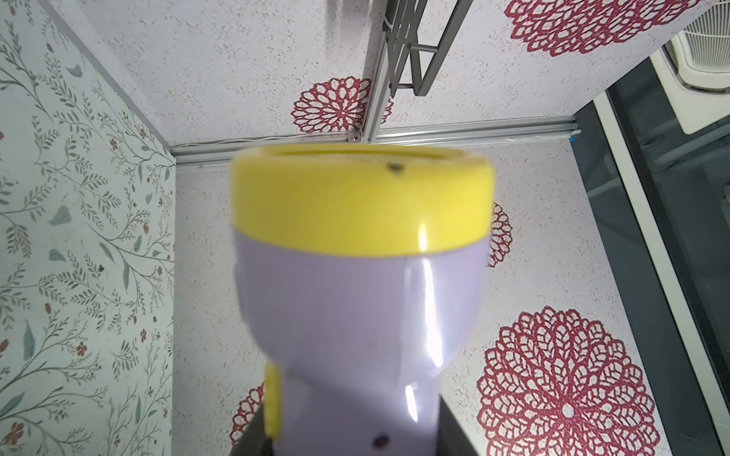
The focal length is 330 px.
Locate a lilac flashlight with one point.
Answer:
[356,295]

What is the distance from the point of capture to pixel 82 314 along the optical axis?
33.9 cm

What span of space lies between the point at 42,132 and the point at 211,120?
32.6 cm

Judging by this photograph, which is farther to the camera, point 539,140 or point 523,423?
point 539,140

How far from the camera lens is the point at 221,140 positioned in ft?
2.247

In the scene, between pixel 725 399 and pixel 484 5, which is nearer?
pixel 484 5

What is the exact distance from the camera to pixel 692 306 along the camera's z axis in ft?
5.462

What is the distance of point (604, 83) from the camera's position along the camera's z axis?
27.59 inches

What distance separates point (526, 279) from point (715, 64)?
1.613 metres

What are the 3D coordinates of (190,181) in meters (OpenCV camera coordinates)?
(-0.375, -0.094, 0.691)

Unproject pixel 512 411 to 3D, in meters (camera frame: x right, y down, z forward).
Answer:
(0.296, 0.346, 0.675)

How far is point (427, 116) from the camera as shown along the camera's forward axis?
72.5cm

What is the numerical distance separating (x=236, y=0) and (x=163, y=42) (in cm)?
12.7

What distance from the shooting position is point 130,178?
460mm

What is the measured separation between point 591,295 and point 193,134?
3.026ft

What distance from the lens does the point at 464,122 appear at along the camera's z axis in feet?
2.514

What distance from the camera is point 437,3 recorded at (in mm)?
452

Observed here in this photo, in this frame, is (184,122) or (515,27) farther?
(184,122)
